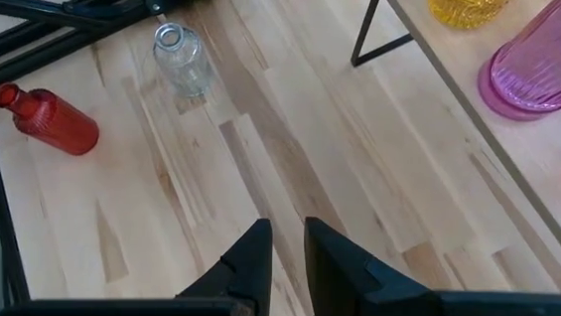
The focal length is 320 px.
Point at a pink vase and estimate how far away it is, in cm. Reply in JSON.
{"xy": [523, 76], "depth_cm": 23.6}
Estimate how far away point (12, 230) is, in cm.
44.1
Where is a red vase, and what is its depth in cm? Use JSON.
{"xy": [47, 117], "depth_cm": 37.1}
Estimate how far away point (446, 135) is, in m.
0.41
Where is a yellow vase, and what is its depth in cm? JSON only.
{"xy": [464, 12], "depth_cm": 26.5}
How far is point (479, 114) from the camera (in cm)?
26.3
